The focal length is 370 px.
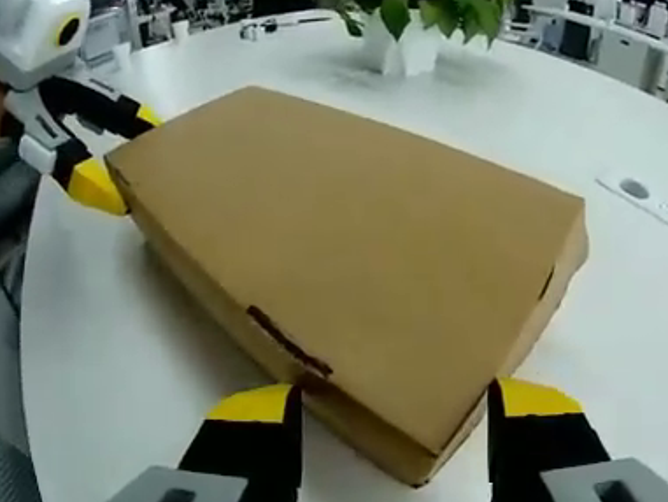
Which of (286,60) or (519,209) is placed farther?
(286,60)

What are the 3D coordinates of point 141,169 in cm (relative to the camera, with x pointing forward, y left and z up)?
(21.6, 12.9, 5.0)

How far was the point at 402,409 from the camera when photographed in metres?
0.10

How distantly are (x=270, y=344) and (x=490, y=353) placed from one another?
0.07 meters

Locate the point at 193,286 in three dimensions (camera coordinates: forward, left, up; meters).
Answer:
(0.179, 0.072, -0.019)

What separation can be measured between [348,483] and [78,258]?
30.8cm

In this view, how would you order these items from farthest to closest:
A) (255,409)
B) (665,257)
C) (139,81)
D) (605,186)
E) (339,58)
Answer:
1. (139,81)
2. (339,58)
3. (605,186)
4. (665,257)
5. (255,409)

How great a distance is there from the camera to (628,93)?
575mm

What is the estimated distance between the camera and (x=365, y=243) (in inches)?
5.84

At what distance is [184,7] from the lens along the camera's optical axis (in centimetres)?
449.1

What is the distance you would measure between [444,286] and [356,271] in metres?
0.03

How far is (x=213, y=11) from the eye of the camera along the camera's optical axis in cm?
460.7

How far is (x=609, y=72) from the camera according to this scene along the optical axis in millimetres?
2053

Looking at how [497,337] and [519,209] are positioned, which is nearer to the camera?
[497,337]

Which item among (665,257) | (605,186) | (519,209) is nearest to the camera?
(519,209)

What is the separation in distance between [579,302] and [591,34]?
491.9 cm

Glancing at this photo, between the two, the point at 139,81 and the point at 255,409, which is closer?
the point at 255,409

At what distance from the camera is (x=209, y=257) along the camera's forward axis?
0.15 m

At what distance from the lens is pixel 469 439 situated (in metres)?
0.17

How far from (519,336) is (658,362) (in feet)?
0.56

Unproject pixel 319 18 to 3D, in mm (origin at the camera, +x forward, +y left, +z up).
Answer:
(1246, 85, 901)

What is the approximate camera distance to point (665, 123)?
1.511 ft

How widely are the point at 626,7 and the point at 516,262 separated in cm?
566.5
